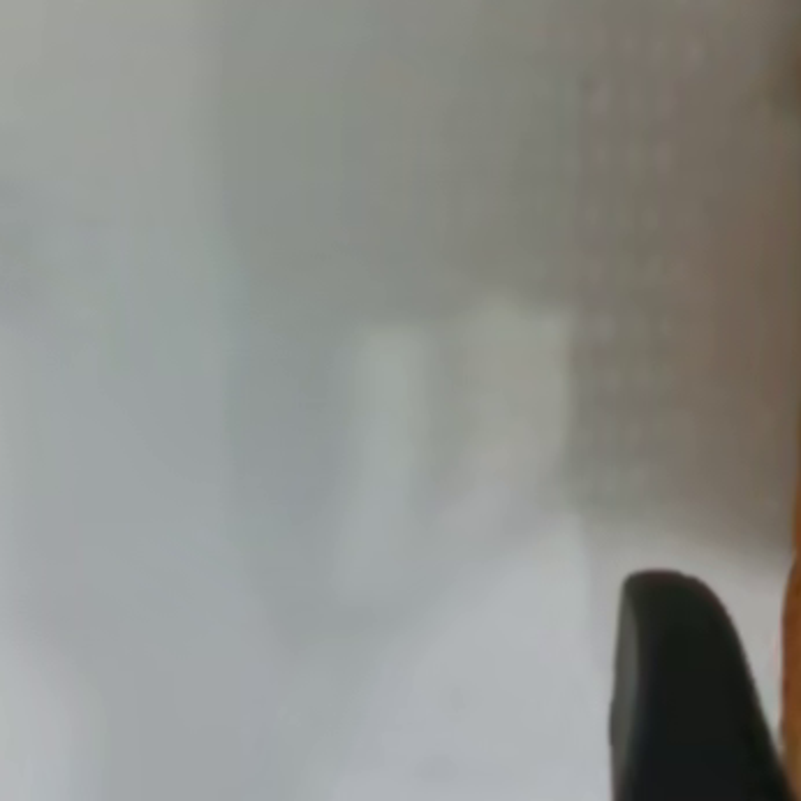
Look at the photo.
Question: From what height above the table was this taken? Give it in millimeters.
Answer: 247 millimeters

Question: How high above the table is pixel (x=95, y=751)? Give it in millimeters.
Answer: 0 millimeters

